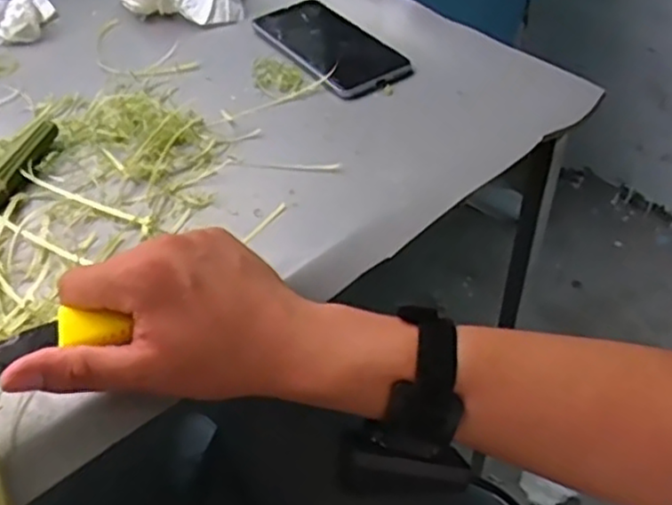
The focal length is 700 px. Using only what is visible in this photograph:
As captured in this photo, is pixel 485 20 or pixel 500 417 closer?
pixel 500 417

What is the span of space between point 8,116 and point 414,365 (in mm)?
417

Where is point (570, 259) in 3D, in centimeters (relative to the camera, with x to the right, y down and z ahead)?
(56.7, 1.6, 168.1)

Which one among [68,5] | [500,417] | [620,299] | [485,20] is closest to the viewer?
[500,417]

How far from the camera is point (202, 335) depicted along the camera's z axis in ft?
1.11

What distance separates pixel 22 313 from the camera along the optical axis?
1.350ft

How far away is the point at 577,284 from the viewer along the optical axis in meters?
1.60

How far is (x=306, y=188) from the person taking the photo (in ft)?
1.61

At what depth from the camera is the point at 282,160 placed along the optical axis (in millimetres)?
514

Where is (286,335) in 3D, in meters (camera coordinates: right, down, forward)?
(-0.025, 0.042, 0.353)

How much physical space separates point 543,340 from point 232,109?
0.33m

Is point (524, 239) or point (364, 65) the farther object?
point (524, 239)

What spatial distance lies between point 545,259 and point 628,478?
54.39 inches

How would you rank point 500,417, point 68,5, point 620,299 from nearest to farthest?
point 500,417 < point 68,5 < point 620,299

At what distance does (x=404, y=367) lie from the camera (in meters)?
0.35

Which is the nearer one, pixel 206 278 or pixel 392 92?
pixel 206 278

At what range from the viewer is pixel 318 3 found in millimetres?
693

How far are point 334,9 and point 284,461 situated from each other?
0.45 metres

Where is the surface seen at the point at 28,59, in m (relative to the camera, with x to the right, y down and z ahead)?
(-0.282, -0.178, 0.642)

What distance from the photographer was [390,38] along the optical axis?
2.081 feet

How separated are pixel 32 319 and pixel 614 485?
33.1cm

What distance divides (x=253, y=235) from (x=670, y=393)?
0.27m

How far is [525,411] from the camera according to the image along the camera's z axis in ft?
1.13
